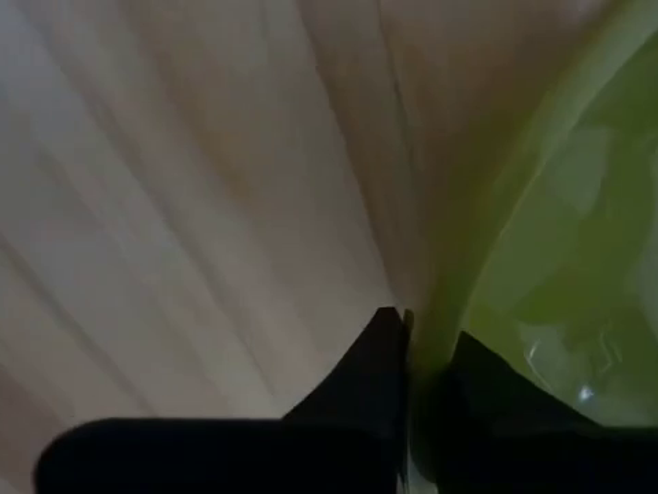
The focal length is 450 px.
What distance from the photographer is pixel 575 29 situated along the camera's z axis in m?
0.13

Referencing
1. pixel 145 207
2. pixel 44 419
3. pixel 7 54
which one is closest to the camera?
pixel 7 54

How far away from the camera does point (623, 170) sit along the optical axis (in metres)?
0.13

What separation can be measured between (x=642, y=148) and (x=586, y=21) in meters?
0.04

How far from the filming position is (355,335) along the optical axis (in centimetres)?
16.7

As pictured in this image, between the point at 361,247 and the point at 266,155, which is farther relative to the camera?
the point at 361,247

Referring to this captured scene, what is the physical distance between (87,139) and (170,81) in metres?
0.03

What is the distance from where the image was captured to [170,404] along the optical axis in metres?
0.16

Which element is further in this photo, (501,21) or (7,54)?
(501,21)

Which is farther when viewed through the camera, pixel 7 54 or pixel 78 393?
pixel 78 393

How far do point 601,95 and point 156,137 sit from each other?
124mm

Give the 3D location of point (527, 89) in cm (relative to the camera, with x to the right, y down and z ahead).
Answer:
(6.3, -5.0, 13.7)

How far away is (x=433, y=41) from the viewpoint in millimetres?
123

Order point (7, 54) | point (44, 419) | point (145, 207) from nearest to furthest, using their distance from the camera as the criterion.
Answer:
1. point (7, 54)
2. point (145, 207)
3. point (44, 419)

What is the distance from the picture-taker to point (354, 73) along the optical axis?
0.12 metres

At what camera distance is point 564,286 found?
14.3 cm

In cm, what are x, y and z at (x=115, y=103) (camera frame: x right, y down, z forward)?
(-5.1, -3.4, 11.0)

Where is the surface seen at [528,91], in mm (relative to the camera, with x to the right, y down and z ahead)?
(63, -49, 137)

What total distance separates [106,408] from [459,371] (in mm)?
128

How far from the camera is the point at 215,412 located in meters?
0.17

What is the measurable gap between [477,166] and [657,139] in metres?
0.05

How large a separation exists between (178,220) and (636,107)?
0.14m

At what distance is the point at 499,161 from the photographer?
0.484 ft
